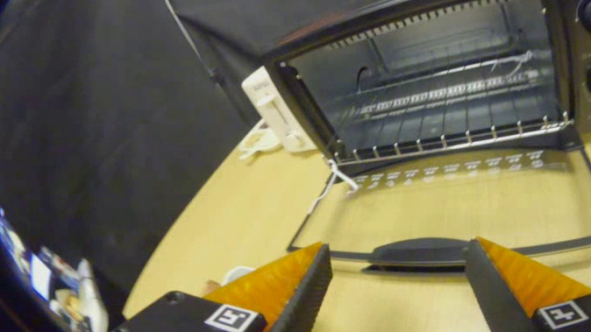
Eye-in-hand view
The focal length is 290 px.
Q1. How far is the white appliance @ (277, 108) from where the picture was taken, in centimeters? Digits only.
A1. 41.0

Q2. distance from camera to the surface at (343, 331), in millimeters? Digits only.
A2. 198

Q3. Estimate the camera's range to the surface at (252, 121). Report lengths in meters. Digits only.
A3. 1.028

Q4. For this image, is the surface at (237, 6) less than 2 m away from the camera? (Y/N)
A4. Y.

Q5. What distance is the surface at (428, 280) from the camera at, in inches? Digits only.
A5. 7.6

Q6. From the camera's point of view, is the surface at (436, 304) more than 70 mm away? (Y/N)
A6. Y.

